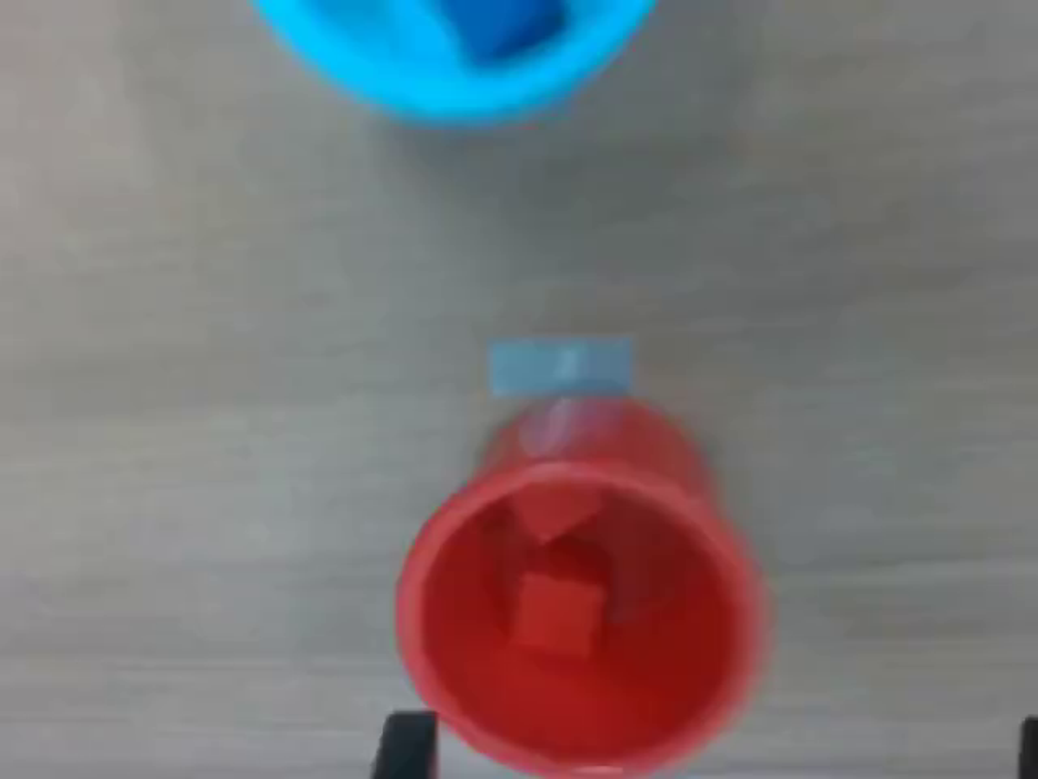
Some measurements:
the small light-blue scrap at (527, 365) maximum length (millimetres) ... 46
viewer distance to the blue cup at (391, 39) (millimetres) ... 266
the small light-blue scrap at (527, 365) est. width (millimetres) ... 19
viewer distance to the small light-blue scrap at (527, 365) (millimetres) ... 314
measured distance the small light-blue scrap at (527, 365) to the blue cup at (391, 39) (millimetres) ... 105
